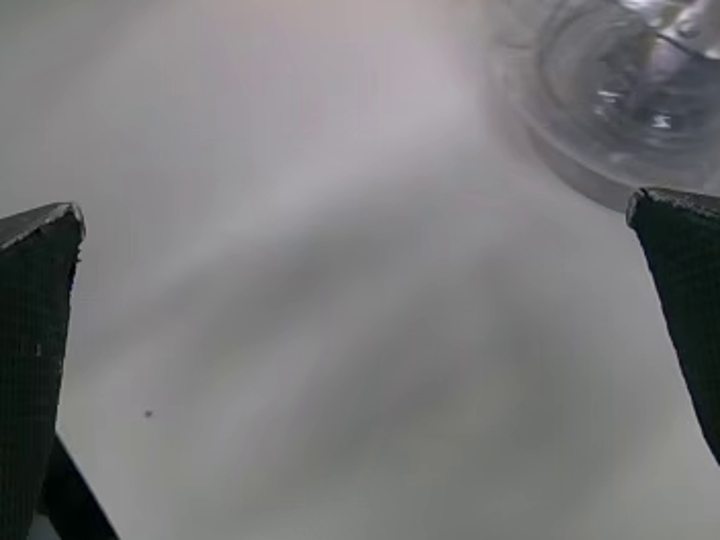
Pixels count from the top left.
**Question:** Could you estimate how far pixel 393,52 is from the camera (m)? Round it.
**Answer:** Depth: 0.24 m.

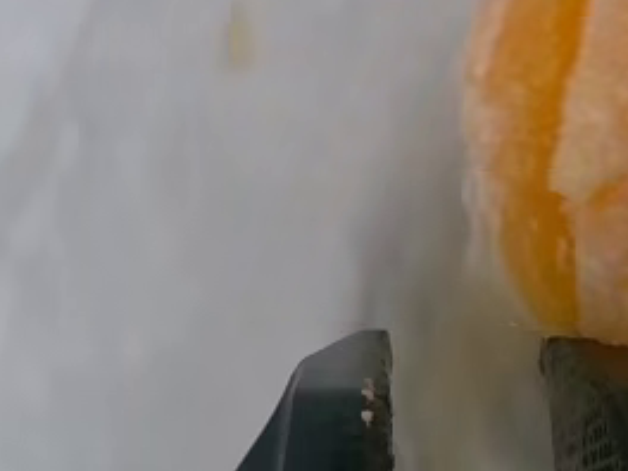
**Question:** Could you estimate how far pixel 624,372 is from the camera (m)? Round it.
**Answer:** Depth: 0.08 m.

